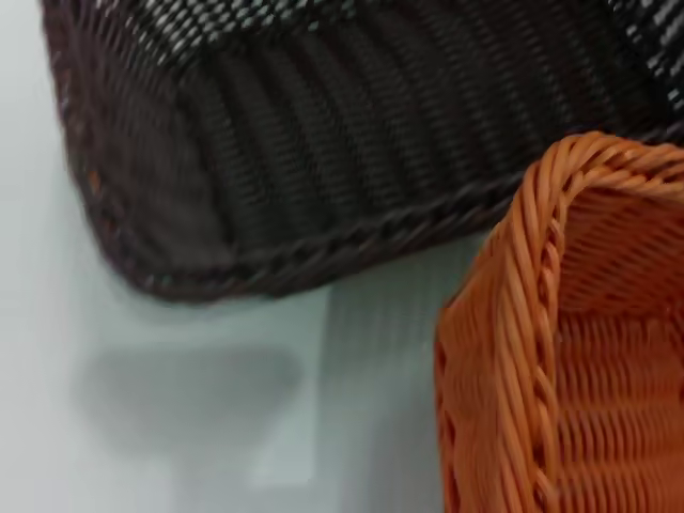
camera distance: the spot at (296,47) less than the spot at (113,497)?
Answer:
no
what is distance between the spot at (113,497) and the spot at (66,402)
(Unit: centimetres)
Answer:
5.4 cm
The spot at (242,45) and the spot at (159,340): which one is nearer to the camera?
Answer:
the spot at (159,340)
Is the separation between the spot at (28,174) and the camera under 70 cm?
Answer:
yes
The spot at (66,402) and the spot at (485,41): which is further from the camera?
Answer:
the spot at (485,41)
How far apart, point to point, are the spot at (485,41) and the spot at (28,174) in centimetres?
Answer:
29.2 cm
